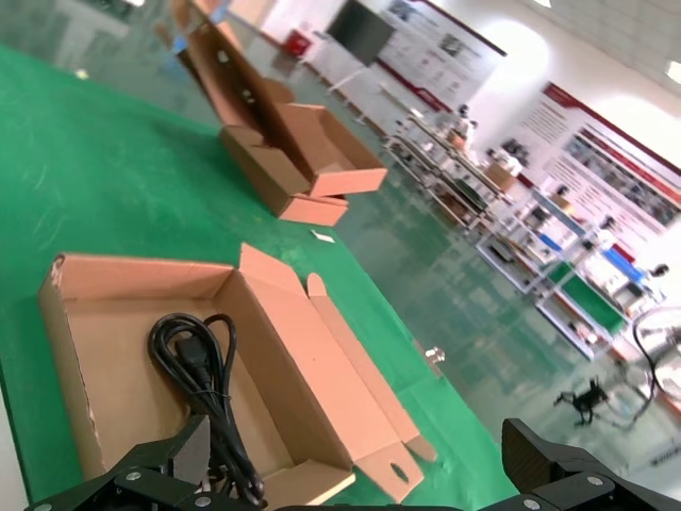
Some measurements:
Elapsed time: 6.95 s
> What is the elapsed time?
The elapsed time is 6.95 s.
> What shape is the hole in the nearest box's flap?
The hole is oval.
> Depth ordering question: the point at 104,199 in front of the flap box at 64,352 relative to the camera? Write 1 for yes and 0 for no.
0
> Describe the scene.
A green-covered table holds open cardboard boxes, with a bundled black cable in or above the nearest one. Beyond it is a large room with a shiny green floor, racks of items and big display panels on white walls. Dark gripper parts show at the bottom edge.
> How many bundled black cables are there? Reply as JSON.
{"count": 1}
